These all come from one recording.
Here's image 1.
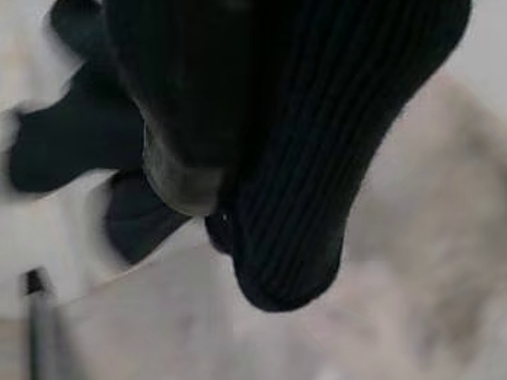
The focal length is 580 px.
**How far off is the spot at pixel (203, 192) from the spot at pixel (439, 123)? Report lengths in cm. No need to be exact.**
About 61 cm.

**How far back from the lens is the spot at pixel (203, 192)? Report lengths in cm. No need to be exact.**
About 7 cm.

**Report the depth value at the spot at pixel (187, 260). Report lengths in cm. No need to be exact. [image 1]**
About 64 cm.

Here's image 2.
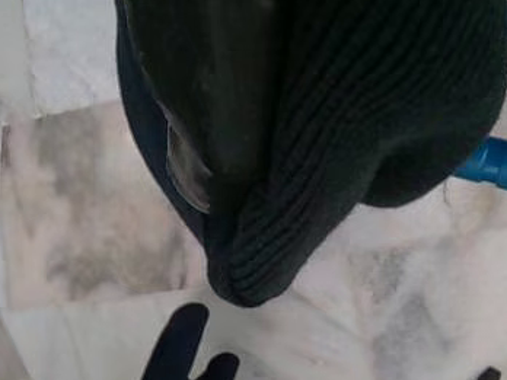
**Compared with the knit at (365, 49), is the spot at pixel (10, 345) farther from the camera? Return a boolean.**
True

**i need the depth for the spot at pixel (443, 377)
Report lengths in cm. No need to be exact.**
About 85 cm.

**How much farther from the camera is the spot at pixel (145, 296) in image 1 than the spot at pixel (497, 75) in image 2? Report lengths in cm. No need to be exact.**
57 cm.

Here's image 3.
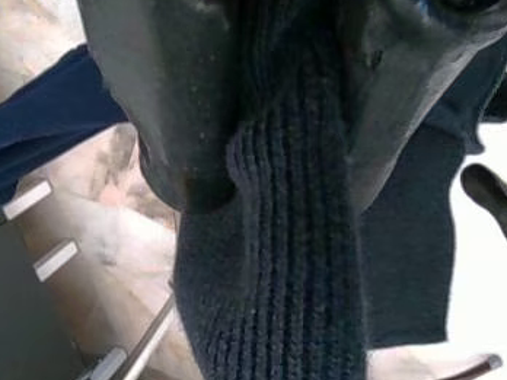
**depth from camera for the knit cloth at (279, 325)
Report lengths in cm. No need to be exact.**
About 6 cm.

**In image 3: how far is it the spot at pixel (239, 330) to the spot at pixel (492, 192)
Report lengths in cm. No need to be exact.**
About 25 cm.

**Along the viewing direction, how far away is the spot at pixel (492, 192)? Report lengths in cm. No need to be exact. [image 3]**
About 28 cm.

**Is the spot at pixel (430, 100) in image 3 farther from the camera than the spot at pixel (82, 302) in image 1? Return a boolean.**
False

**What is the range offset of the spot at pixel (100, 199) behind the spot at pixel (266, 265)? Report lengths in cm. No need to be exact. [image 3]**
About 132 cm.

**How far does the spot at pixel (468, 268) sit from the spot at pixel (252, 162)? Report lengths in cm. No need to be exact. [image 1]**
About 66 cm.

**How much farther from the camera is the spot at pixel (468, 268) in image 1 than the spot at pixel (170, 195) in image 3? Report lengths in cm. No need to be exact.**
59 cm.

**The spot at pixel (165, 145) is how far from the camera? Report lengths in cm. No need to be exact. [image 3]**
About 7 cm.

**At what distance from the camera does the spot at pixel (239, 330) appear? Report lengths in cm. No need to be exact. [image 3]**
About 6 cm.

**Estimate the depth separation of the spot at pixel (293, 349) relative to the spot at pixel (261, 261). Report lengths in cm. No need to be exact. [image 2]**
About 80 cm.

